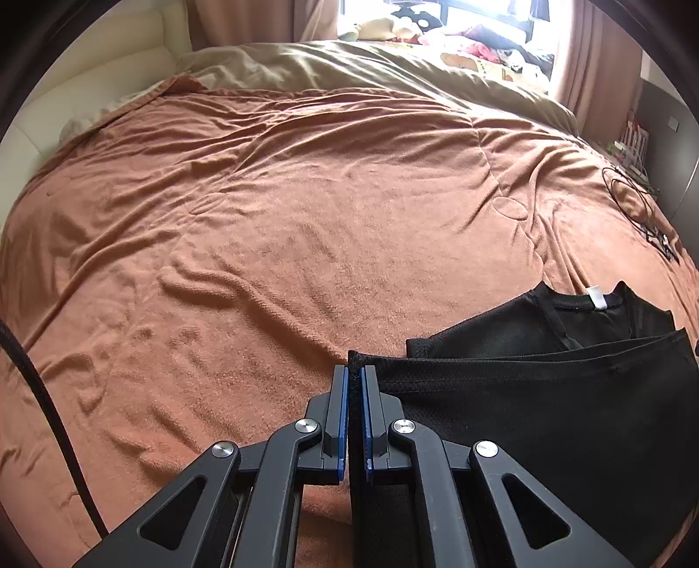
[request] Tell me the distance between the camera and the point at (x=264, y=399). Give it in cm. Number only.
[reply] 14.9
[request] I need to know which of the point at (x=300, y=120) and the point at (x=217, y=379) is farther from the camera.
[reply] point at (x=300, y=120)
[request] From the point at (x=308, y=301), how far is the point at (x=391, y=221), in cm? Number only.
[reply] 12.2
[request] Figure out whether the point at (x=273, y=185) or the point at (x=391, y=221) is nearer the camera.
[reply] point at (x=391, y=221)
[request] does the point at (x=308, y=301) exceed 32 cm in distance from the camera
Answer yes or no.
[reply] no
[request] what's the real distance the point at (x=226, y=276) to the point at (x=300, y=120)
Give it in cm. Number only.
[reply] 32.2
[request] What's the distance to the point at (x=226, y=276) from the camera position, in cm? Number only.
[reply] 20.1
